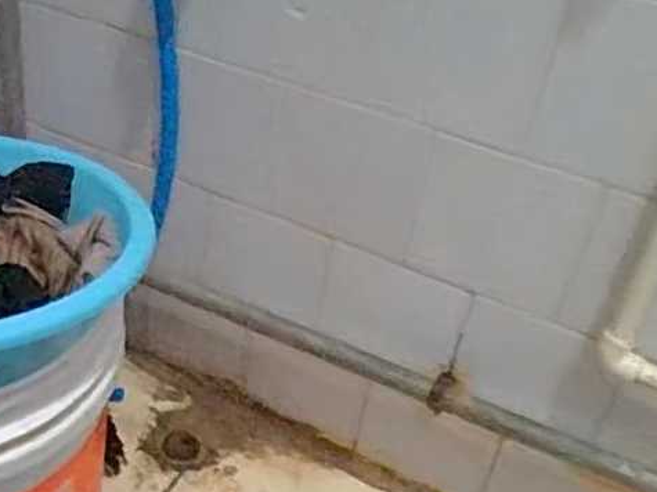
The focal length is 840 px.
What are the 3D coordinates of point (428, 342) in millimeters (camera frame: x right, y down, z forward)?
(100, 99, 878)

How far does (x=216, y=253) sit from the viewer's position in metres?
0.92

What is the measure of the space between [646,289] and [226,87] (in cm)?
42.4

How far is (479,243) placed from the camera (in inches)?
31.85

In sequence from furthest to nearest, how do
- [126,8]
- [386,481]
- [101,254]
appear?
[386,481] → [126,8] → [101,254]

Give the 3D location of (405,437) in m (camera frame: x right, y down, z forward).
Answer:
(0.086, 0.218, 0.970)

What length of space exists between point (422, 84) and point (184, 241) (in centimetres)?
32.5

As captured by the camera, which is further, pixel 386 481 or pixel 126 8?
pixel 386 481

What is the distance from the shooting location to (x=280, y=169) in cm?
85.6

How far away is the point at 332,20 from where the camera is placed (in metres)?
0.76

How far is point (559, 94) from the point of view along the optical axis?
0.71m

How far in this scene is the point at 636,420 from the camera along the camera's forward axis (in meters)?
0.82

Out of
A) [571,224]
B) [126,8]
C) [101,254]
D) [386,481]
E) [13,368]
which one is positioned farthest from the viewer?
[386,481]

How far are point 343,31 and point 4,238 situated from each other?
349mm

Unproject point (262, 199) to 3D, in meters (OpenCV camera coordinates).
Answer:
(-0.070, -0.048, 0.877)

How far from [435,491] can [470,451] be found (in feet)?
0.23

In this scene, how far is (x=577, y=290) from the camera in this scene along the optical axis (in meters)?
0.77

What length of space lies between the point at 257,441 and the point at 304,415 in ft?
0.26

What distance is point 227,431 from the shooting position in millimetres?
1020

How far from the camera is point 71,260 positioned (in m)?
0.62

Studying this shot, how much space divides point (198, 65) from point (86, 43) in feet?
0.43

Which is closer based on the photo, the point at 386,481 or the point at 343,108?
the point at 343,108
